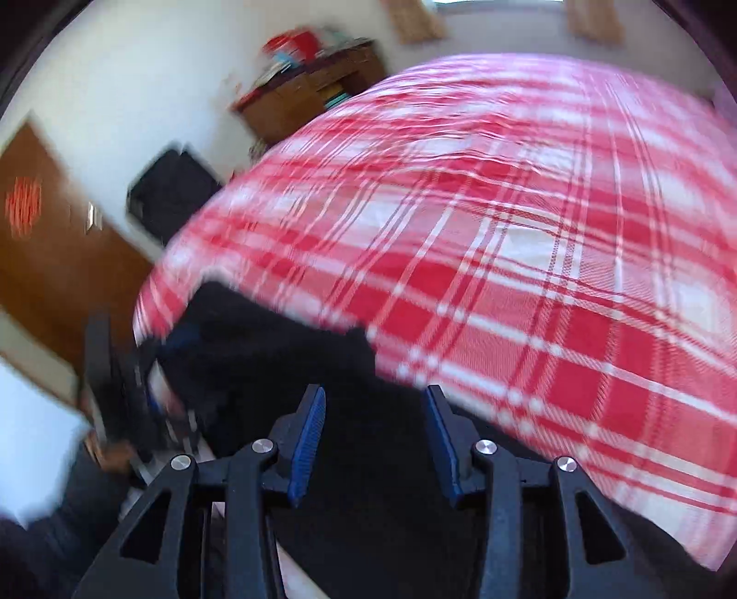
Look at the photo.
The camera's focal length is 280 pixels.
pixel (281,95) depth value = 57.7 inches
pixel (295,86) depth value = 56.8 inches
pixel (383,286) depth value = 9.2 inches
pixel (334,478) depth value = 6.4 inches
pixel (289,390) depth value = 8.5 inches
